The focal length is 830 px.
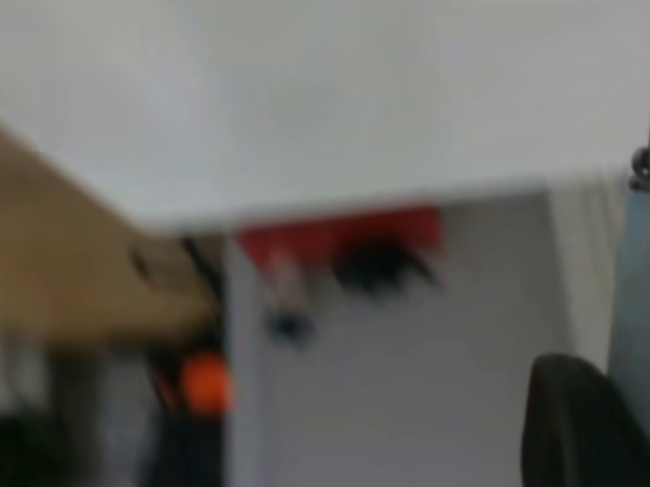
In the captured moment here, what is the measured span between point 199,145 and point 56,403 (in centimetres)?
340.5

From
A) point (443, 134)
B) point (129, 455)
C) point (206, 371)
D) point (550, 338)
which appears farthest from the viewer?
point (129, 455)

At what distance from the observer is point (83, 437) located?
3.898 meters

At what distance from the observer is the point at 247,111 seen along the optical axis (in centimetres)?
57.6

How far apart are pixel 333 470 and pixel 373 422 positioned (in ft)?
0.369

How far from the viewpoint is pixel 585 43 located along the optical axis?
1.682 feet

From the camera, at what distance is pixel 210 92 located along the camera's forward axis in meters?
0.545

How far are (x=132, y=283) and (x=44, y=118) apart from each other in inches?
95.33

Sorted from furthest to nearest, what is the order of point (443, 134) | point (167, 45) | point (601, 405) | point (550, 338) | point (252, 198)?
point (550, 338), point (252, 198), point (443, 134), point (167, 45), point (601, 405)

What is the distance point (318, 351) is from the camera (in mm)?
1621

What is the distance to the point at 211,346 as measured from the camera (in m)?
3.312

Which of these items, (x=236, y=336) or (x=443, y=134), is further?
(x=236, y=336)

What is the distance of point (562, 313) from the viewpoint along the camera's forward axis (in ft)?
5.057

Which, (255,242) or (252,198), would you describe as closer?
(252,198)

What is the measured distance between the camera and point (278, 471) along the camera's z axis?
1568 mm

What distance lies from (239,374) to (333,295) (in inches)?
9.56

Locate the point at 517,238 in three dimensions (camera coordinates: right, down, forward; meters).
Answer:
(0.372, -0.009, 1.611)

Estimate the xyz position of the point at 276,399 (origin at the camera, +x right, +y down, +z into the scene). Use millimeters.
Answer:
(-93, 303, 1610)

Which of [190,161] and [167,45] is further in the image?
[190,161]

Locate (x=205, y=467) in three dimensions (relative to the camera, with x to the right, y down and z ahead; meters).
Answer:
(-0.466, 0.873, 3.250)

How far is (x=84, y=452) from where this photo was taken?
3.913 meters

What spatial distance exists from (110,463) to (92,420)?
0.727 feet

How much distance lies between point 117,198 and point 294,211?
0.167 m
